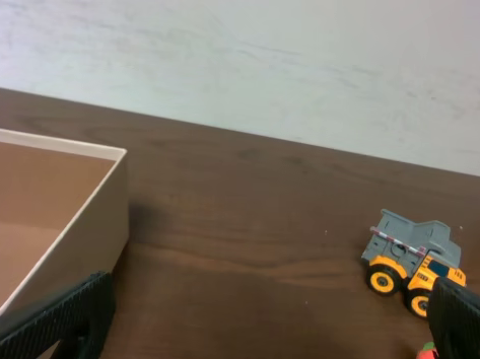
Along the direction of approach, how far does the truck lie ahead of the tips, in centimetres? Roughly is fine.

approximately 18cm

Relative to the gripper, how far over to the left or right is the truck, in centimetres? Roughly is fine.

right by 14cm

